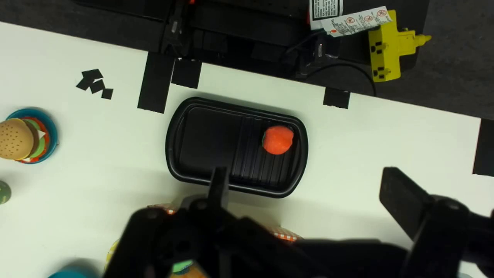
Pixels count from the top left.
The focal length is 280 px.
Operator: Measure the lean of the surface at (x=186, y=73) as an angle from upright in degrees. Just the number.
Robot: 89
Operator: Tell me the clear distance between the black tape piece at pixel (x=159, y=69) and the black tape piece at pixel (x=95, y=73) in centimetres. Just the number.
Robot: 7.3
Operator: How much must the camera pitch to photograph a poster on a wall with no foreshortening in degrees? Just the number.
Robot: 86
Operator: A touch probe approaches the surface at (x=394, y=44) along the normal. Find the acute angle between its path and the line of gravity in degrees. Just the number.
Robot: 16
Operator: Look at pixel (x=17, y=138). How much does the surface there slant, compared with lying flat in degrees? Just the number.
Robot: 30
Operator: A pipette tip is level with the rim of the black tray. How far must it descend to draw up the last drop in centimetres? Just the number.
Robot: 2.9
